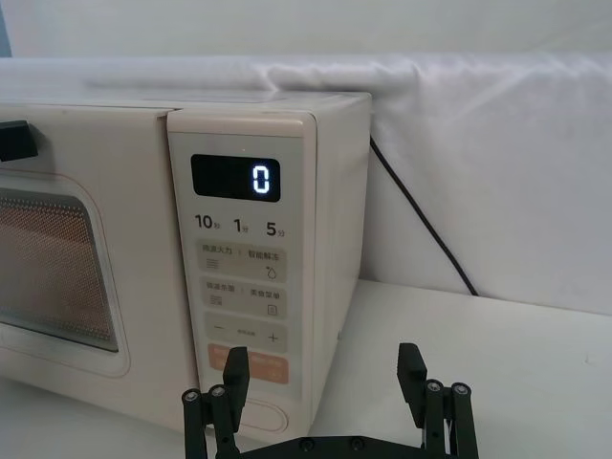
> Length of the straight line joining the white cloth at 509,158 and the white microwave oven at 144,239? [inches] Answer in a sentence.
The 3D distance between the white cloth at 509,158 and the white microwave oven at 144,239 comes to 15.4 in.
